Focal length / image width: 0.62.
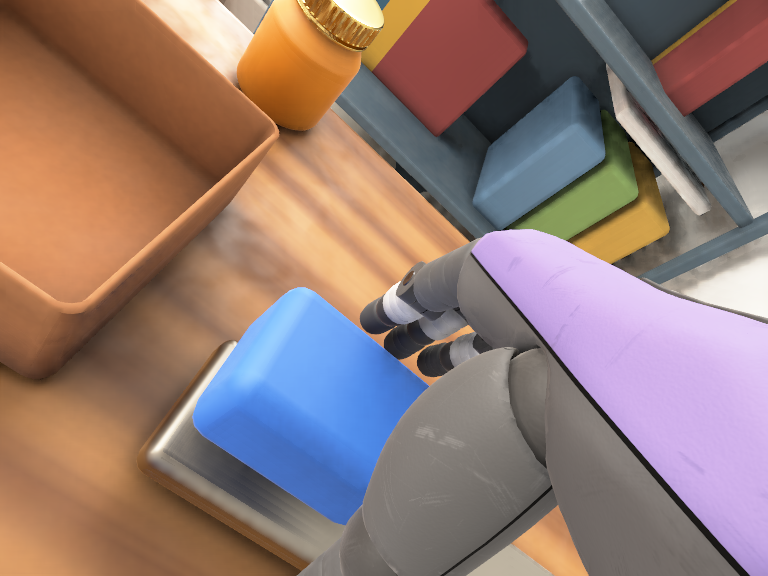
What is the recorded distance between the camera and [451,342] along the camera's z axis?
203mm

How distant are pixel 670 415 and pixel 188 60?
24.3cm

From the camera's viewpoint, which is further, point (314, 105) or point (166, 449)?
point (314, 105)

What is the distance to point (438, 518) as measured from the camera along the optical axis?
8.2 centimetres

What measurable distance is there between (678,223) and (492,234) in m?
1.250

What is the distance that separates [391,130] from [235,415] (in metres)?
0.953

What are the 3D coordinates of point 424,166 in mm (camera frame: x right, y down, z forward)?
(87, -260, 1030)

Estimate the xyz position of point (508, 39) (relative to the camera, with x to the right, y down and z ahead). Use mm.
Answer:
(249, -496, 960)

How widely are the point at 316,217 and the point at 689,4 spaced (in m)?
1.145

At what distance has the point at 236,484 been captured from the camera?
0.174m

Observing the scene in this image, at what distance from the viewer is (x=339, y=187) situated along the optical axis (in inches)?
13.59

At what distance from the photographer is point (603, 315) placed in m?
0.075

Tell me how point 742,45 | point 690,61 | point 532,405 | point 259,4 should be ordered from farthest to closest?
point 259,4, point 690,61, point 742,45, point 532,405

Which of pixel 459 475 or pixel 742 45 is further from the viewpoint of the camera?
pixel 742 45

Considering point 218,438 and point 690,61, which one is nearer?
point 218,438

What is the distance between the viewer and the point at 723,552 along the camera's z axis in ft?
0.155

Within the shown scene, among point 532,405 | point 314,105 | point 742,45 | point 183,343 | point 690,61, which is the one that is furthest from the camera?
point 690,61

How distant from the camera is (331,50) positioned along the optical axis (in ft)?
0.964

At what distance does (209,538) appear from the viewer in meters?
0.188

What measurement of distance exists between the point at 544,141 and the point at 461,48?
25.9 cm

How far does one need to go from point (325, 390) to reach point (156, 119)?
191 mm

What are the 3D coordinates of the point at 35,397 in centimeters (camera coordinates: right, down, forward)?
(-12.5, 3.9, 17.3)

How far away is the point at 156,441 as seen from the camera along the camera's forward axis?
166 millimetres
